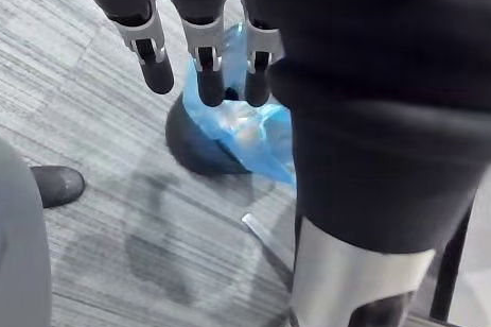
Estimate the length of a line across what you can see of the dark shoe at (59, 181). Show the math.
Real size ~ 6.0 cm
Endpoints: (55, 166), (66, 202)
Apparent size = sqrt((66 - 55)**2 + (202 - 166)**2) = 38 px
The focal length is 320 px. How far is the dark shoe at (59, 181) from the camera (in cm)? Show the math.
Distance from the camera = focal length * real size / apparent size = 320 * 6.0 / 38 = 50.5 cm
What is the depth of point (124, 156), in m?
0.566
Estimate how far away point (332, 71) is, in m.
0.074
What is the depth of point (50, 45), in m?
0.523
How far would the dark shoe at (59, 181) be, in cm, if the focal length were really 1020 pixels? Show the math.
Distance from the camera = focal length * real size / apparent size = 1020 * 6.0 / 38 = 161.1 cm
